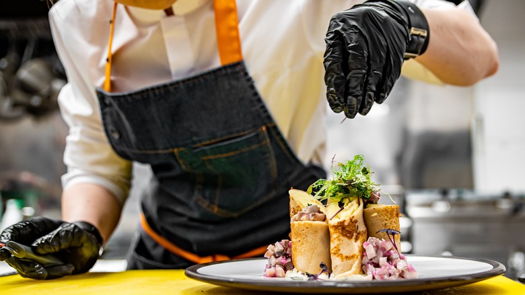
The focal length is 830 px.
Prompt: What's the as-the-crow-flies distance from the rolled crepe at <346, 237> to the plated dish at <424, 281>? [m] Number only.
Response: 0.123

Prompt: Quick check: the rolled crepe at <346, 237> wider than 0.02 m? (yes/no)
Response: Yes

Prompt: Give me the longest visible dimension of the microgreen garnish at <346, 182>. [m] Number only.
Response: 0.070

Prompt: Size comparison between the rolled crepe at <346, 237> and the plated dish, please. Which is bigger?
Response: plated dish

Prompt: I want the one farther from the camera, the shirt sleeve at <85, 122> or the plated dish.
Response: shirt sleeve

